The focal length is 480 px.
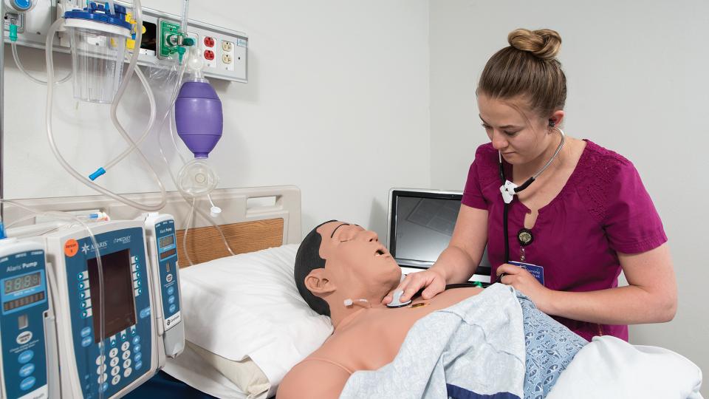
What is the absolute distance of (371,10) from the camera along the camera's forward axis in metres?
2.35

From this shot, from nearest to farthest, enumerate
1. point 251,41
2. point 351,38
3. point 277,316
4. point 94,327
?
point 94,327, point 277,316, point 251,41, point 351,38

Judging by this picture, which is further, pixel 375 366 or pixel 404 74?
pixel 404 74

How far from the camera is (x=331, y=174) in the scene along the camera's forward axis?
7.13 ft

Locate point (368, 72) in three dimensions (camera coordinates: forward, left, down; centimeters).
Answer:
(234, -7, -63)

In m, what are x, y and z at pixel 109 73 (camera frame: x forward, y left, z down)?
(1.33, 0.69, -0.35)

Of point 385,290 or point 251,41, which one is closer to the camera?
point 385,290

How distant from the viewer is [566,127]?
223 centimetres

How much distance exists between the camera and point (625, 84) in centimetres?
203

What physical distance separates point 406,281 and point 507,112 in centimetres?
52

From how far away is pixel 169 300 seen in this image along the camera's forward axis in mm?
957

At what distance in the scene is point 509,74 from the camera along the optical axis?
122 centimetres

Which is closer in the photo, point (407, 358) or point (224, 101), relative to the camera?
point (407, 358)

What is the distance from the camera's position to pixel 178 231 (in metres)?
1.49

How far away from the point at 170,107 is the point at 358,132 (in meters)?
1.00

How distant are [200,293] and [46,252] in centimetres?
60

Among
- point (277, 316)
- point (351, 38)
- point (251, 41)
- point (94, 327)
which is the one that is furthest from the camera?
point (351, 38)

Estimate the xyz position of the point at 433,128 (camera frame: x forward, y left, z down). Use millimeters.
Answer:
(2746, -453, -406)

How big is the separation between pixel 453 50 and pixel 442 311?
1915 mm

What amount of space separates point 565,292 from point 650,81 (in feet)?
3.95

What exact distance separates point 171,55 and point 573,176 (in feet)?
4.07

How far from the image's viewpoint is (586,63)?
214 cm

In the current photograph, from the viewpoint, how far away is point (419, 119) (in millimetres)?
2689
